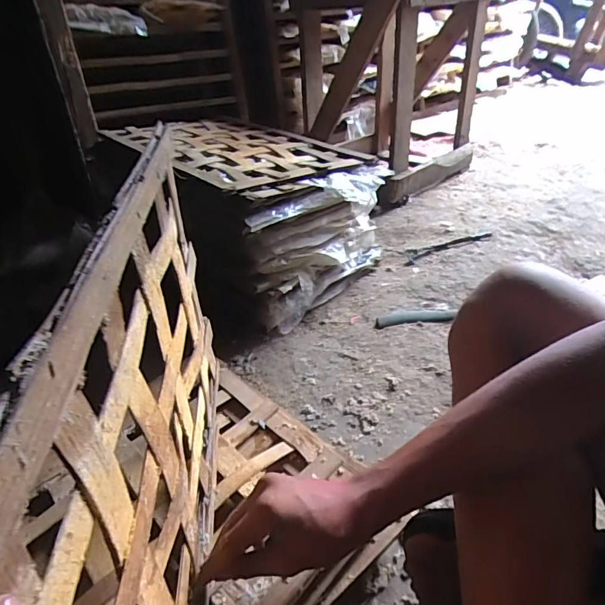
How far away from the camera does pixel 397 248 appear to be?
3.655 feet

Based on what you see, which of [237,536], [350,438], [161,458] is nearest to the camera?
[161,458]

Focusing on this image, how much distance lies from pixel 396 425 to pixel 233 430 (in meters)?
0.228

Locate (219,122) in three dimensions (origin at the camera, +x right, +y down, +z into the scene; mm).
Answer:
(-196, -424, 1051)

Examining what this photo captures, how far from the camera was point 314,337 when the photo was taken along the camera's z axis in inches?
32.31

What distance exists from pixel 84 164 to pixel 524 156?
1.373m

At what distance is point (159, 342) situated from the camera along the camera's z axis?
0.346 meters

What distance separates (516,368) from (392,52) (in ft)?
5.272

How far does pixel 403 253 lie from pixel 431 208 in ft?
0.976

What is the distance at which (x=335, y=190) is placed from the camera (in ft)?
2.512

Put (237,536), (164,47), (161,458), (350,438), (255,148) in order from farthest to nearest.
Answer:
1. (164,47)
2. (255,148)
3. (350,438)
4. (237,536)
5. (161,458)

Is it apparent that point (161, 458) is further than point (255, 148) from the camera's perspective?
No

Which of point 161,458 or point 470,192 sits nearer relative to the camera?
point 161,458

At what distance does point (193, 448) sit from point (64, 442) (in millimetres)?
239

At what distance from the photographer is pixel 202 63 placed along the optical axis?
1.394 m

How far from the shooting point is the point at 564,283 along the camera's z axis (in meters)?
0.442

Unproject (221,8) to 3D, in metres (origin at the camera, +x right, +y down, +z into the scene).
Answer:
(-0.244, -0.890, 1.347)

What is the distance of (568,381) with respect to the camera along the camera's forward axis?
0.338m

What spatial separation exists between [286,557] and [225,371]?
0.324 meters

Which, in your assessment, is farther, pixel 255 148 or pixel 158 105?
pixel 158 105

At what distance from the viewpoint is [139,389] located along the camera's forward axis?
0.931 ft

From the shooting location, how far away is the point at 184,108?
1473mm

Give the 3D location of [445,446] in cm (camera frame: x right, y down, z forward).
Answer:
(11.7, 11.8, 36.4)
